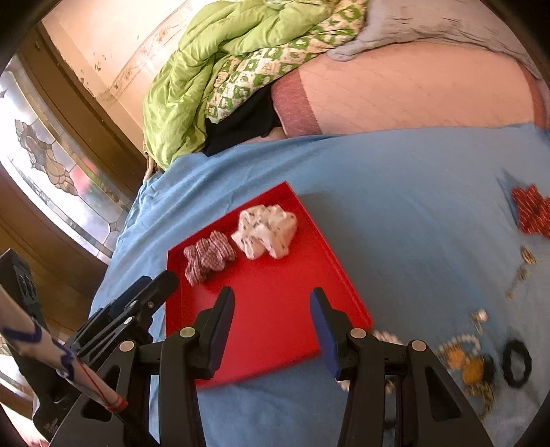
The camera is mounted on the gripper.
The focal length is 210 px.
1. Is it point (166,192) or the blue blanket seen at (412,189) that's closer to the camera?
The blue blanket seen at (412,189)
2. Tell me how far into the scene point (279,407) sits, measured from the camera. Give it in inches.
6.4 in
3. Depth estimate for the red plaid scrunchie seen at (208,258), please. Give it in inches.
11.4 in
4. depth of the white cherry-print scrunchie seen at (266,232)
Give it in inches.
10.0 in
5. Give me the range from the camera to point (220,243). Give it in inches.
11.7 in
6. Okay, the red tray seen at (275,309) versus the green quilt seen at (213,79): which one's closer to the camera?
The red tray
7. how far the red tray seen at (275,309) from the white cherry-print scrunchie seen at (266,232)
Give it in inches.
3.6 in
